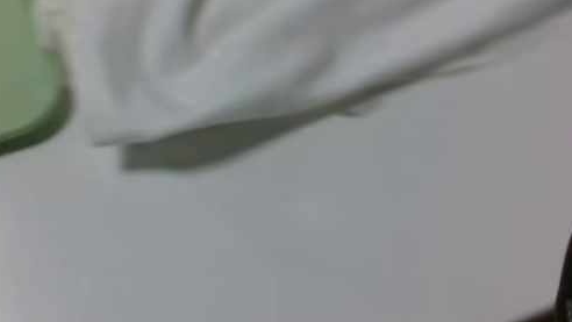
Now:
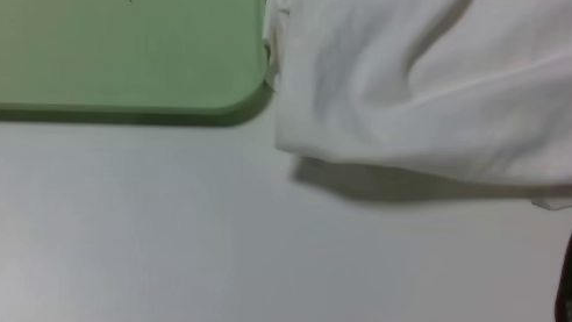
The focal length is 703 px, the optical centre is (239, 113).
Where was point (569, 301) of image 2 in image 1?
on the gripper
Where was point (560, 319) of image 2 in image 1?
on the gripper
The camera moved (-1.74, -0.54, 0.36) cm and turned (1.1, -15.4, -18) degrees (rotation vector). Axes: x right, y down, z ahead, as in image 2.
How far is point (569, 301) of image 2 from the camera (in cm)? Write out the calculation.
Match in image 1: it moves with the camera, so can't triangulate
Depth by eye ≈ 12.0 cm
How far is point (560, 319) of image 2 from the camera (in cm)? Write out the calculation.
Match in image 1: it moves with the camera, so can't triangulate
Depth by eye ≈ 12.4 cm
